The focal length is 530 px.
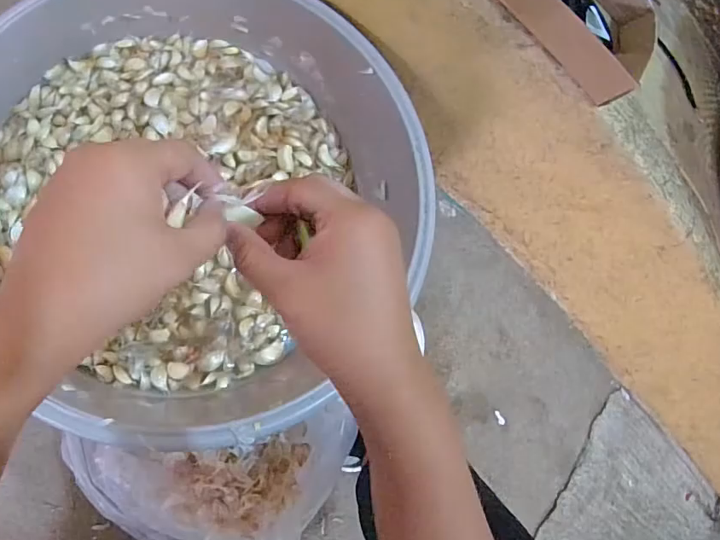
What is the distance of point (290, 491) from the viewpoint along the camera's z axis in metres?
0.58

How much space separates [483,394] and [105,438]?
0.65 meters

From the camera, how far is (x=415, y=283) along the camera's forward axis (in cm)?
60.2

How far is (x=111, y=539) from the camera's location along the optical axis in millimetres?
603

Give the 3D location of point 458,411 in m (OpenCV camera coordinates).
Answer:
(0.171, 0.226, 0.853)

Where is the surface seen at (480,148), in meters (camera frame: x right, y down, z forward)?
(0.184, -0.181, 0.756)

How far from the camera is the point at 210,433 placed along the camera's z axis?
0.49 metres

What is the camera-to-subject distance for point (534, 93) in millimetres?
603

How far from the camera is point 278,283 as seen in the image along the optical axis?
23.1cm

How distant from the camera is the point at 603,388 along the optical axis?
1078 millimetres

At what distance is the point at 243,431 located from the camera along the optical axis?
1.647ft

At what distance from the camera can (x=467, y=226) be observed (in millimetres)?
910

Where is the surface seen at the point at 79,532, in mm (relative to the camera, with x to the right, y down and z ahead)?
(-375, 360, 583)

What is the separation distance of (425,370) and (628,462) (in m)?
1.11
